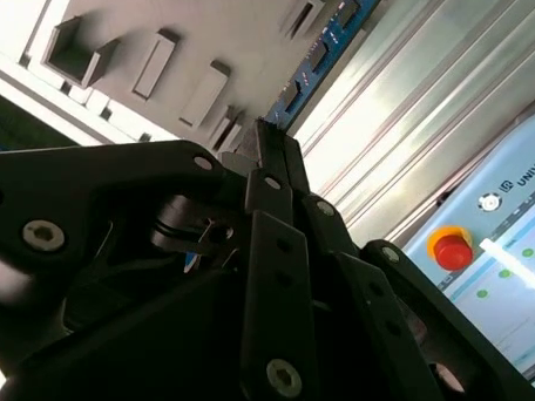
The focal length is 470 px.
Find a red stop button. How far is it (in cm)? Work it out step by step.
Location: (454, 255)
Edges: (435, 257), (471, 247)
Apparent span = √((471 − 435)² + (257 − 247)²) = 37 px
Real span ≈ 2.9 cm
Distance = focal length × real span ÷ apparent span = 470 × 2.9 ÷ 37 = 36.8 cm
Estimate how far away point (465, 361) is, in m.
0.099
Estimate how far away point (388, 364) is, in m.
0.076
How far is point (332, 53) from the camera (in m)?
0.161
